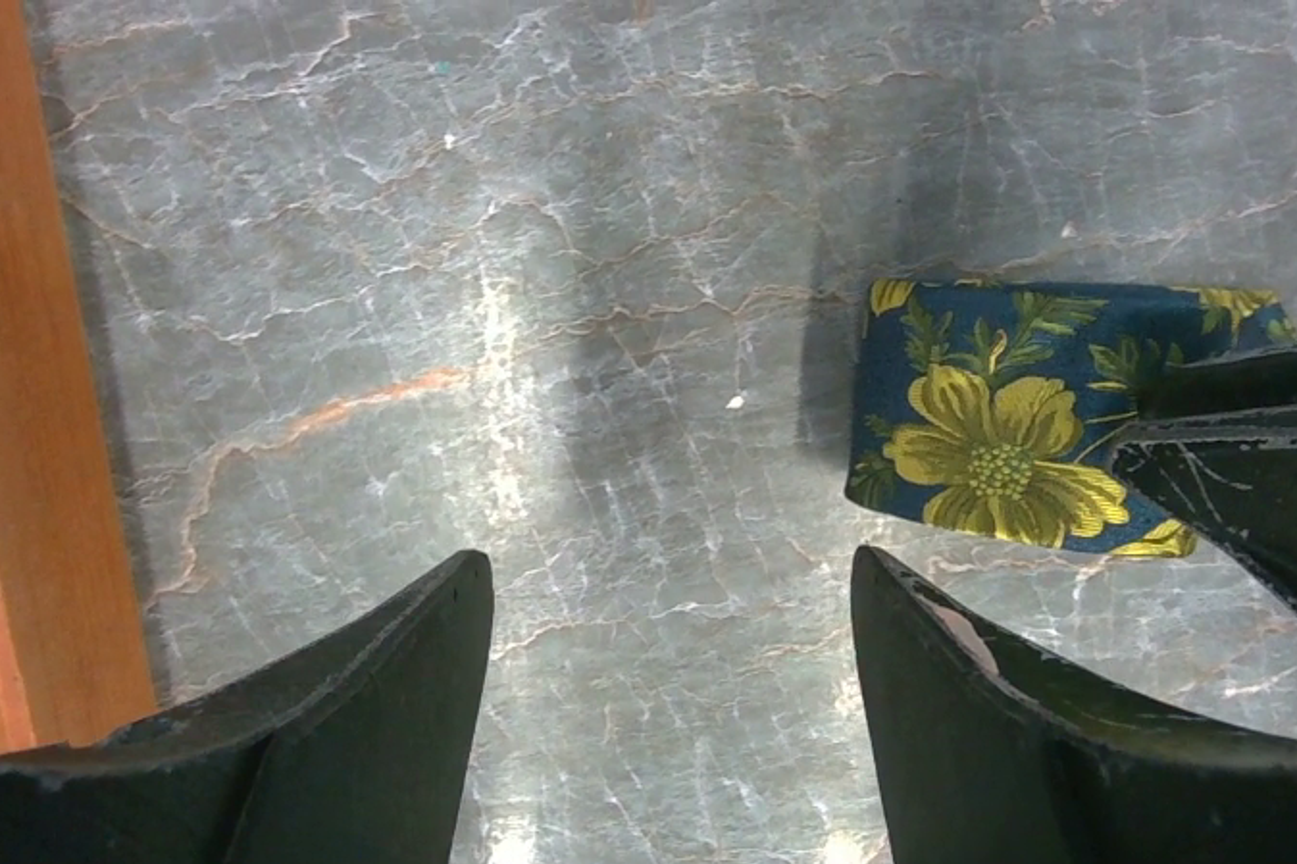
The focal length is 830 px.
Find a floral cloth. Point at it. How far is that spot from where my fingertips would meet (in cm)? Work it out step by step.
Where the fingertips would meet: pixel (667, 568), depth ~ 14.9 cm
Floral cloth: pixel (1003, 366), depth ~ 18.0 cm
Forward = object depth - fingertip depth = 18.0 - 14.9 = 3.1 cm
Right of the fingertips ~ 7.3 cm
Down from the fingertips ~ -4.0 cm
Distance = sqrt(forward**2 + right**2 + down**2) = sqrt(3.1**2 + 7.3**2 + (-4.0)**2) = 8.9 cm
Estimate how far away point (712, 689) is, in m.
0.264
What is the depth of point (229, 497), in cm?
24.4
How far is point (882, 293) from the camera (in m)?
0.204
